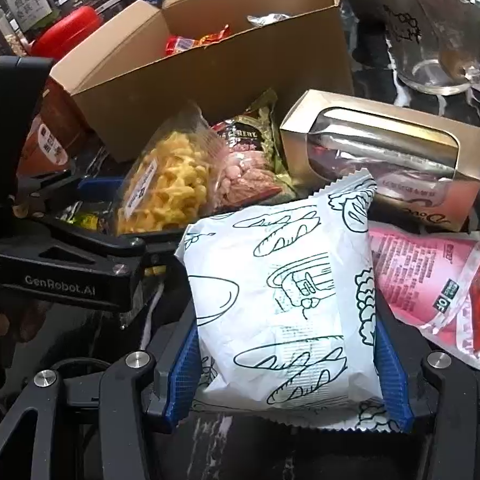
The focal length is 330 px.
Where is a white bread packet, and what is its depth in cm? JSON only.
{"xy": [291, 313], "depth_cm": 9.2}
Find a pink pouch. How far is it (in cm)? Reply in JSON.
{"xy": [463, 292], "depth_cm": 13.1}
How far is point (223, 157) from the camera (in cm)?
18.5
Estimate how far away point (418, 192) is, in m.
0.15
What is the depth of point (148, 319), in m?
0.17
